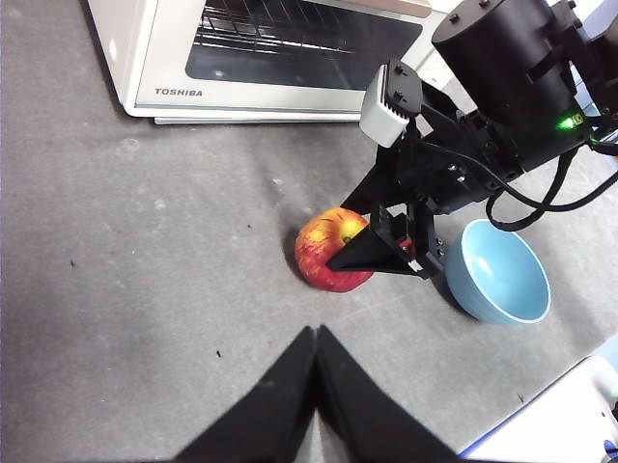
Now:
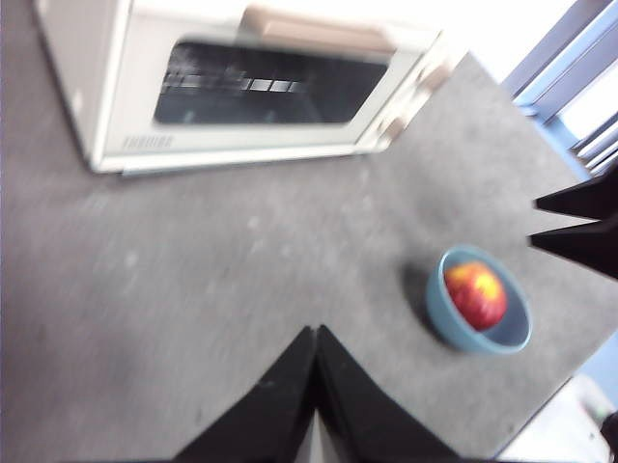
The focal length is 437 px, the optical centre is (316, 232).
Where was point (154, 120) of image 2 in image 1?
[186, 71]
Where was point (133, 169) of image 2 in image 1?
[164, 117]
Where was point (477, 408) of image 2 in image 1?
[488, 377]
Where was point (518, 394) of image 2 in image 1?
[530, 367]
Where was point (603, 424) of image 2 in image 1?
[615, 404]
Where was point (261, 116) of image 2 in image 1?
[290, 75]
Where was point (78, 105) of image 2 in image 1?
[112, 52]
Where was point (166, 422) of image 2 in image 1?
[186, 359]
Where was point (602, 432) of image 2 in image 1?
[613, 412]
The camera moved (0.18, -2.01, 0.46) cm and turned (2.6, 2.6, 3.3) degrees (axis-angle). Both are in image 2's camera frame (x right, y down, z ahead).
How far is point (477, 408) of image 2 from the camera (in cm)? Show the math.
Same point in image 1: (488, 377)
Lens distortion: small
Corrected for the turn = (488, 377) rotated by (-2.6, -2.6, -3.3) degrees = (477, 387)
Parallax in y = 387 - 408 = -21 px
Pixels from centre = 387 - 232 = 155 px
Depth = (focal length * move down - pixels from centre * move ahead) / parallax = (437 * (-2.01) - 155 * 0.46) / (-21) = (-878.37 - 71.3) / (-21) = -949.67 / (-21) = 45.2 cm
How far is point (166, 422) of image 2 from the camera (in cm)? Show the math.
Same point in image 1: (186, 359)
Lens distortion: small
Corrected for the turn = (186, 359) rotated by (-2.6, -2.6, -3.3) degrees = (170, 391)
Parallax in y = 391 - 422 = -31 px
Pixels from centre = 391 - 232 = 159 px
Depth = (focal length * move down - pixels from centre * move ahead) / parallax = (437 * (-2.01) - 159 * 0.46) / (-31) = (-878.37 - 73.14) / (-31) = -951.51 / (-31) = 30.7 cm
